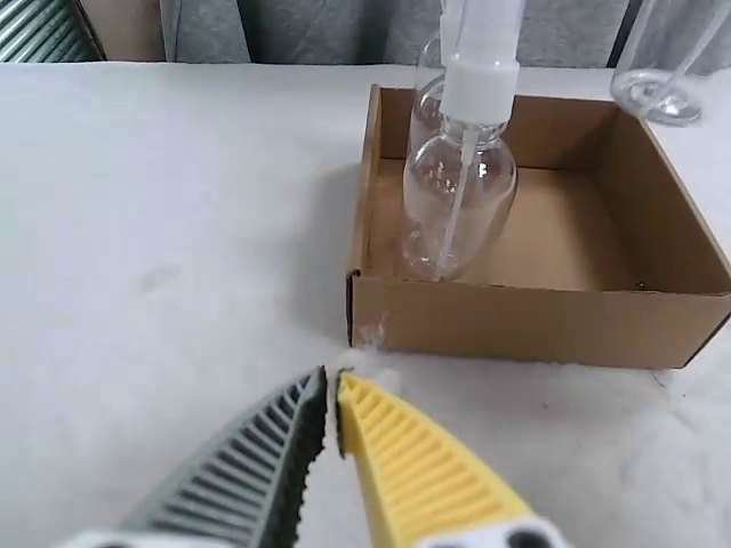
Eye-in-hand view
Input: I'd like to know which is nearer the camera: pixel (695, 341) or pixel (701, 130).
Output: Pixel (695, 341)
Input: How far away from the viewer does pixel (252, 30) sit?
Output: 47.5cm
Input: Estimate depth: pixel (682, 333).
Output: 21.8cm
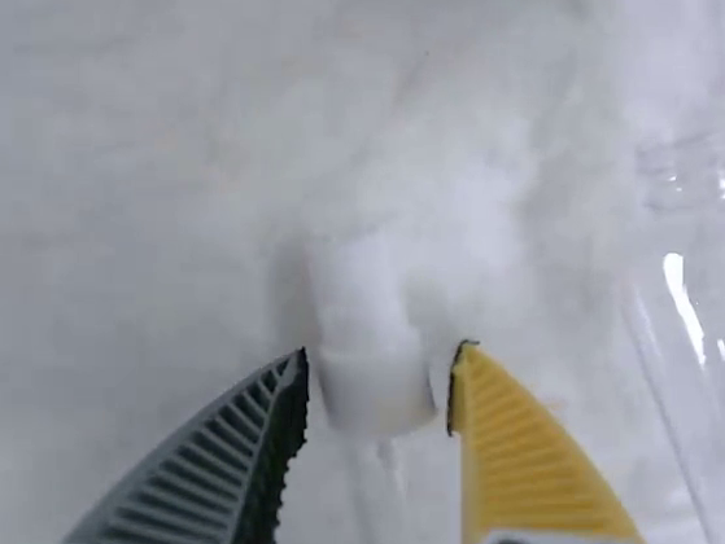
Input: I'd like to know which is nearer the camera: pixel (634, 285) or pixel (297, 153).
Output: Pixel (297, 153)
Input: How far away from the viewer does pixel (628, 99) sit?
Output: 15.9cm
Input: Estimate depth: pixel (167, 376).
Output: 13.9cm
